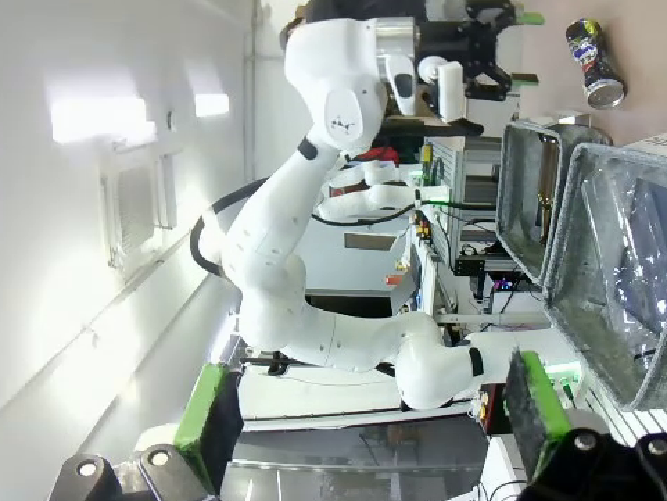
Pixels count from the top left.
Along the viewing direction, how far away is point 135,29? Answer in centimetres. About 277cm.
does point 218,93 sit further than 290cm away from the lens yes
Between point 662,379 and point 434,149, what's closest to the camera? Point 662,379, by the look of it.
